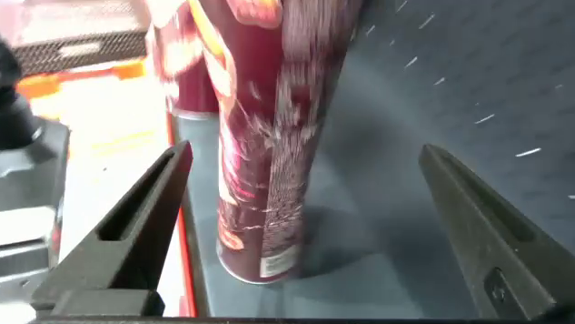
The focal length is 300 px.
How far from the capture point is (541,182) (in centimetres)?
27.2

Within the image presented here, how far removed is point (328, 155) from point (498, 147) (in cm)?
17.4

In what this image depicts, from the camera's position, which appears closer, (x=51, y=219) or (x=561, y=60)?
(x=561, y=60)

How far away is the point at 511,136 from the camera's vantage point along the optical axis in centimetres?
29.2

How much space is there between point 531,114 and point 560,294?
0.28m

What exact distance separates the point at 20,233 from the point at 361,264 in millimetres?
414

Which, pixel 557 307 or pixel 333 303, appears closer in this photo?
pixel 557 307

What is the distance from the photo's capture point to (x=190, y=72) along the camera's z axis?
8.75 inches

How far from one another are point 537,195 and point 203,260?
12.01 inches

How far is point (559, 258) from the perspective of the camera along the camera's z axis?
0.07 meters

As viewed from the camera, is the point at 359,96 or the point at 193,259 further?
the point at 359,96

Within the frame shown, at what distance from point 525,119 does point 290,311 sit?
0.27m

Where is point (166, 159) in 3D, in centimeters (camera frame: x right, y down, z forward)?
(-4.3, -0.1, 10.5)

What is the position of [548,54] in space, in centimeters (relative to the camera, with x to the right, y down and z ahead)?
(22.2, -9.2, 25.2)

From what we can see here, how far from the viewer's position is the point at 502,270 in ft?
0.25

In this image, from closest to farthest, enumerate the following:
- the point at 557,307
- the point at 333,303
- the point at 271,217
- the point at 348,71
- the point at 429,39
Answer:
the point at 557,307
the point at 271,217
the point at 333,303
the point at 429,39
the point at 348,71

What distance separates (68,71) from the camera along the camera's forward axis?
64.0cm

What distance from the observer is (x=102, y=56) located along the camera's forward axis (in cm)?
65.0

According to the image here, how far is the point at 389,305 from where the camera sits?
221 mm

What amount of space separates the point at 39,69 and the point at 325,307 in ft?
2.42

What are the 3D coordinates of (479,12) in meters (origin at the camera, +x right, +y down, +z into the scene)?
(0.197, -0.153, 0.303)

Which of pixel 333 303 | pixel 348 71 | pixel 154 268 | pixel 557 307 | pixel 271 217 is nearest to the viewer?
pixel 557 307

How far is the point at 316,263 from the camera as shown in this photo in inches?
9.49
